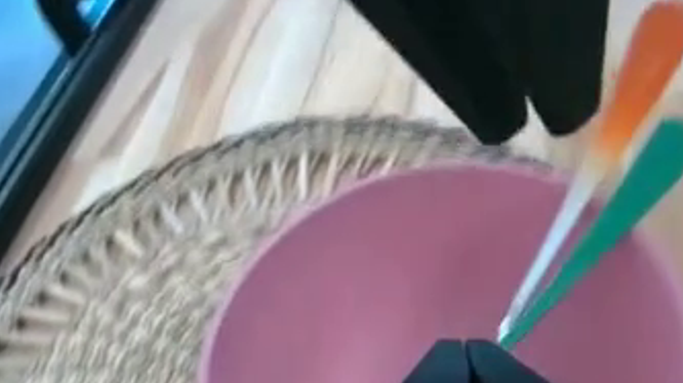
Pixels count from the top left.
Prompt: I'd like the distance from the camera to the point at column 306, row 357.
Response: 255 millimetres

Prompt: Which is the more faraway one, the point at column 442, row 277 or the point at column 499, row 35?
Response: the point at column 442, row 277

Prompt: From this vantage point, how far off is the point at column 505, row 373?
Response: 87 millimetres

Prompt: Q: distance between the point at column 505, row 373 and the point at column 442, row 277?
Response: 173 millimetres

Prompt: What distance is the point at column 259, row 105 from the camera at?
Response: 444 millimetres

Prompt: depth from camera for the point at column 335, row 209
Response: 246 millimetres

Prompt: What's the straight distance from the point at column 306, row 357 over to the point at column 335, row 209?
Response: 59 millimetres

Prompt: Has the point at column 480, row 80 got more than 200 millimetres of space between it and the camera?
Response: no

